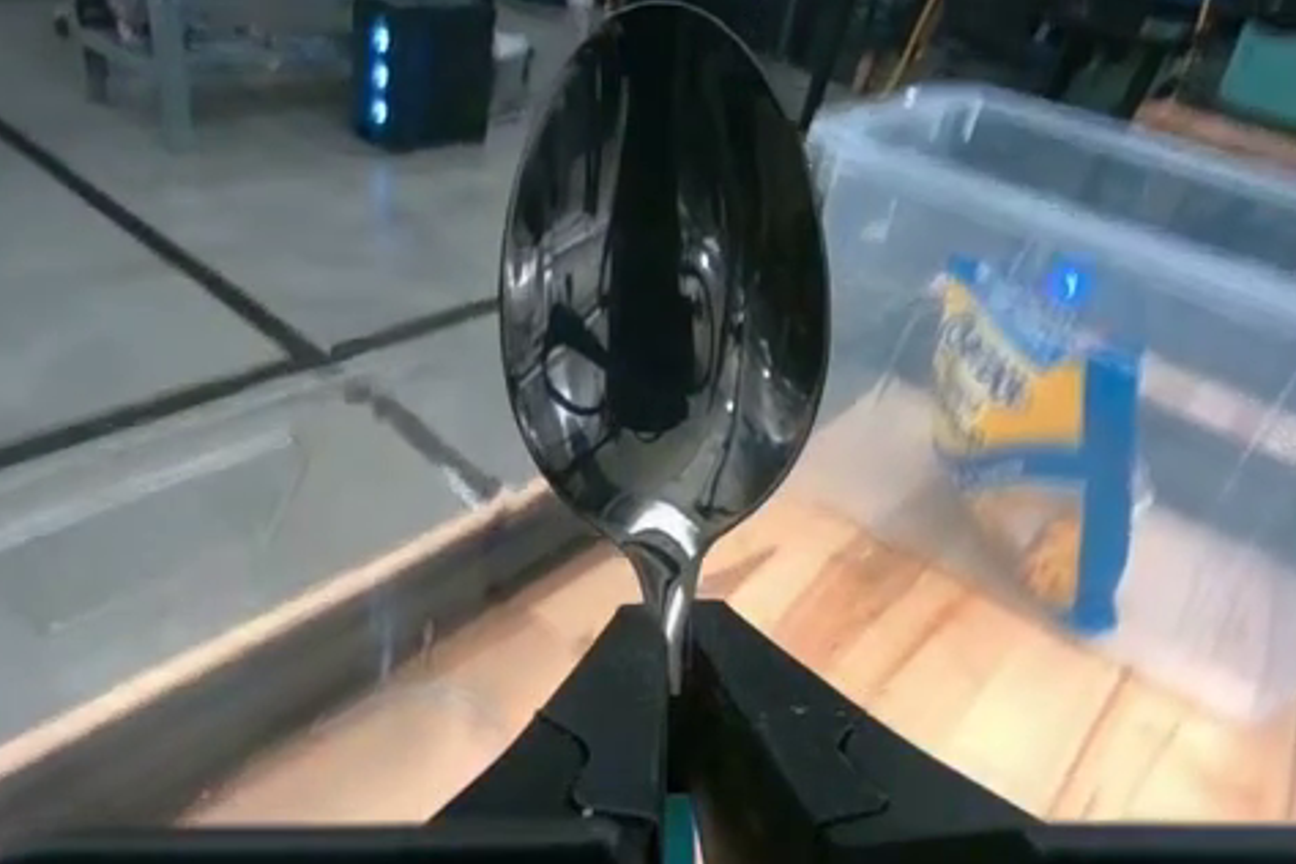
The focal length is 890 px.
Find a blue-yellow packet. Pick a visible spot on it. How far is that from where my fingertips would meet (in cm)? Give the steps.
Where the fingertips would meet: at (681, 645), depth ~ 11.0 cm
Blue-yellow packet: at (1034, 384), depth ~ 30.6 cm
Ahead = object depth - fingertip depth = 30.6 - 11.0 = 19.6 cm
Right of the fingertips ~ 14.1 cm
Down from the fingertips ~ -5.6 cm
Straight-line distance = sqrt(ahead**2 + right**2 + down**2) = sqrt(19.6**2 + 14.1**2 + (-5.6)**2) = 24.8 cm
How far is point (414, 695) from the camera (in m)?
0.270
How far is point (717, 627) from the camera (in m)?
0.097
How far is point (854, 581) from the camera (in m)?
0.349
